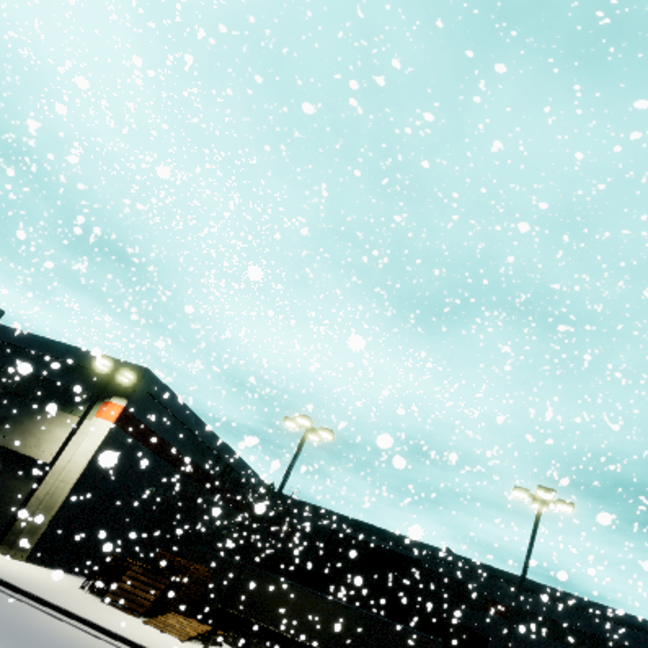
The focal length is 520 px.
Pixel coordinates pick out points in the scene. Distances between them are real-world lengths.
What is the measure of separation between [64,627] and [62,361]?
19268mm

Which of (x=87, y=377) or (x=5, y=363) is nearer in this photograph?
(x=87, y=377)

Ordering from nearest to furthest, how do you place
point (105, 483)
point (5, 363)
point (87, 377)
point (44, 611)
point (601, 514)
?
point (601, 514)
point (44, 611)
point (105, 483)
point (87, 377)
point (5, 363)

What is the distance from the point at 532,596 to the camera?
36.9 metres

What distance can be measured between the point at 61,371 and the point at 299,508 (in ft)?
76.4

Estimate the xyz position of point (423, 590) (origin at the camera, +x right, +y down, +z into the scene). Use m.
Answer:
(6.63, 17.81, 31.93)

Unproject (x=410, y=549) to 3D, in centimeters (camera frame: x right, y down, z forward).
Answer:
(737, 1923, 4122)

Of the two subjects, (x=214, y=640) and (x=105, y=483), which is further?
(x=105, y=483)

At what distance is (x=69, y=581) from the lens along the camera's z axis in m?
24.4

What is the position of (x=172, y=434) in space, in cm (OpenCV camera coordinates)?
(-919, 728, 3343)

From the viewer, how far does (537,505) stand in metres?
19.9

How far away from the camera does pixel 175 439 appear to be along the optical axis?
33779 mm

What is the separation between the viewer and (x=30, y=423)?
3018cm

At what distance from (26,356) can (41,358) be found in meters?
1.01

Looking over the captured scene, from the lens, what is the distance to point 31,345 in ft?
109

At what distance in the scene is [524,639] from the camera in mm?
35349

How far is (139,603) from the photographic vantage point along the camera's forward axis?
70.6ft

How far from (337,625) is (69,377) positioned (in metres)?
29.5

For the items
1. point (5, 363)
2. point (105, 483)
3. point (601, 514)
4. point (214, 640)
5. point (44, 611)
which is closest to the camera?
point (601, 514)

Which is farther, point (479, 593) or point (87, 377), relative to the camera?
point (479, 593)

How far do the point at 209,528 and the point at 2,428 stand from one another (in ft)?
51.6

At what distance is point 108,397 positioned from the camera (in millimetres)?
30001

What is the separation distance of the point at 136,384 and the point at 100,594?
1080 centimetres
